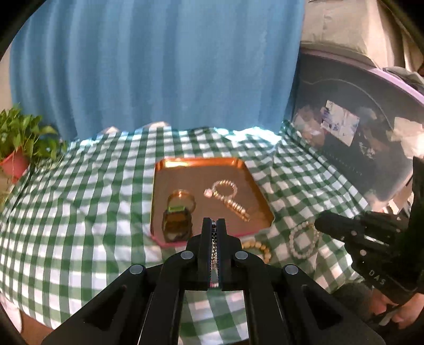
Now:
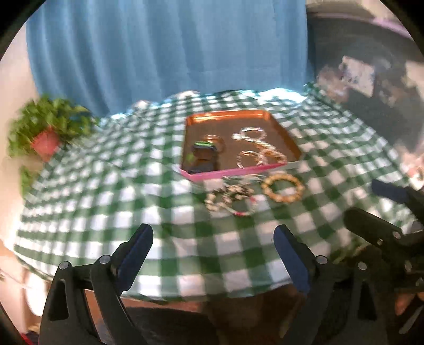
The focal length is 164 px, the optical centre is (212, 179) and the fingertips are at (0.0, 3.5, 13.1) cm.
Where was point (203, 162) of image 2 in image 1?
[173, 227]
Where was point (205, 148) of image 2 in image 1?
[176, 213]
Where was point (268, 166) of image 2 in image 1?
[238, 234]
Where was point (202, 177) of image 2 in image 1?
[172, 245]
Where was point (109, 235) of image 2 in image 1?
[83, 295]
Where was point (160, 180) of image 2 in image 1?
[130, 243]
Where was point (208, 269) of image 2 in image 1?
[185, 332]
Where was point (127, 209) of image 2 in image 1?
[99, 270]
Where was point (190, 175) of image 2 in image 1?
[161, 242]
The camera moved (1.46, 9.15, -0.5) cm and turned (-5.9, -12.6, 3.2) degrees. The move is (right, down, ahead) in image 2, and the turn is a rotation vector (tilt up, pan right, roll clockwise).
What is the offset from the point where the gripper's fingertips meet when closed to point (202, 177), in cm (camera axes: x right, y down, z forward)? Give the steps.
In image 1: (172, 245)
Lens distortion: too large to triangulate
Estimated depth: about 28.5 cm
Right of the camera: about -1.8 cm
Down from the camera: about -0.2 cm
Offset = (right, down, depth) - fingertips = (-1.8, -0.2, 28.5) - (0.0, 3.5, 13.1) = (-1.8, -3.7, 15.4) cm
Is that point where the fingertips would close? no
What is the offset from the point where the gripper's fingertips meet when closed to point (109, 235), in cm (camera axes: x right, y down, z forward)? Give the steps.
In image 1: (83, 295)
Lens distortion: too large to triangulate
Estimated depth: about 22.2 cm
Right of the camera: about -17.2 cm
Down from the camera: about 9.5 cm
Offset = (right, down, depth) - fingertips = (-17.2, 9.5, 22.2) - (0.0, 3.5, 13.1) = (-17.2, 6.0, 9.1) cm
Is that point where the fingertips would close? no
